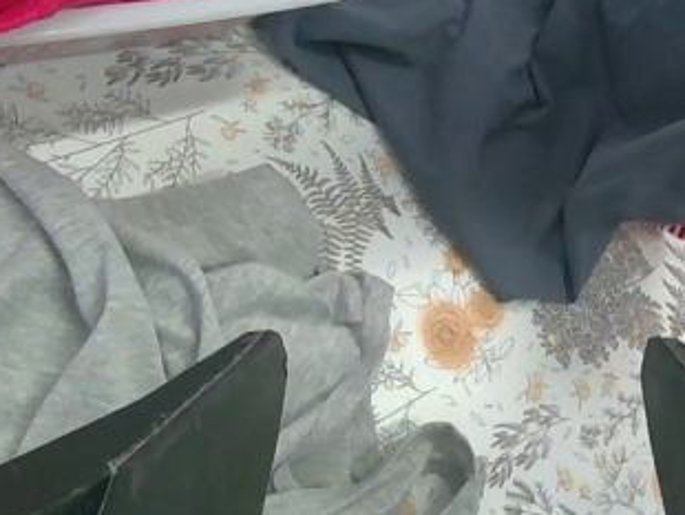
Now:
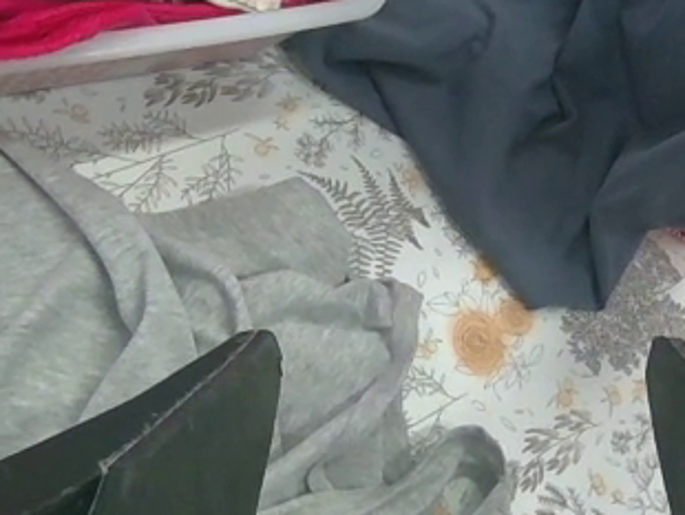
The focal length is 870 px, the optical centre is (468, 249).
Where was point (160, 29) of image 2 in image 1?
[124, 8]
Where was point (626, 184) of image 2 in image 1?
[603, 177]
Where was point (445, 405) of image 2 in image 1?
[413, 400]
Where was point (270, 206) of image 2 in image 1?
[238, 194]
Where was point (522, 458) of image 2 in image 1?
[490, 454]
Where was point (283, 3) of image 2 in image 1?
out of view
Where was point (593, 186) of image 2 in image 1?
[567, 177]
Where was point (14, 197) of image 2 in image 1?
out of view
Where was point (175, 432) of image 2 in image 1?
on the gripper
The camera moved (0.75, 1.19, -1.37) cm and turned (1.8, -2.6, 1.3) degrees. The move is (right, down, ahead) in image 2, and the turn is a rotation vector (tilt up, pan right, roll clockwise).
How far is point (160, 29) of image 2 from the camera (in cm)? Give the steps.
In image 1: (124, 8)
Lens distortion: small
With the camera's turn undone = (124, 8) rotated by (-1.8, 2.6, -1.3) degrees = (166, 48)
Disparity in y = 48 − 29 = 19 px
Pixels from centre = 48 − 249 = -201 px
Depth = (focal length × move down − pixels from centre × move ahead) ÷ disparity = (870 × 1.19 − (-201) × (-1.37)) ÷ 19 = (1035.3 − 275.37) ÷ 19 = 759.93 ÷ 19 = 40.0 cm
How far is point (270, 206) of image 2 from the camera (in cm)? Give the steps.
In image 1: (238, 194)
Lens distortion: small
With the camera's turn undone = (238, 194) rotated by (-1.8, 2.6, -1.3) degrees = (279, 227)
Disparity in y = 227 − 206 = 21 px
Pixels from centre = 227 − 249 = -22 px
Depth = (focal length × move down − pixels from centre × move ahead) ÷ disparity = (870 × 1.19 − (-22) × (-1.37)) ÷ 21 = (1035.3 − 30.14) ÷ 21 = 1005.16 ÷ 21 = 47.9 cm
